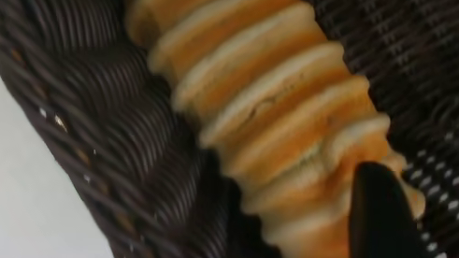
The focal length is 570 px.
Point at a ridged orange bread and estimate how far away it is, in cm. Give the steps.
Pixel: (267, 90)
Edges: (202, 146), (343, 51)
Apparent size = √((343 - 202)² + (146 - 51)²) = 170 px
Physical size ≈ 6.4 cm
Depth = focal length · physical size / apparent size = 570 · 6.4 / 170 = 21.5 cm
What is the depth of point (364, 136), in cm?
19.7
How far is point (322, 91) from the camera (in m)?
0.20
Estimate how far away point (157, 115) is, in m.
0.21
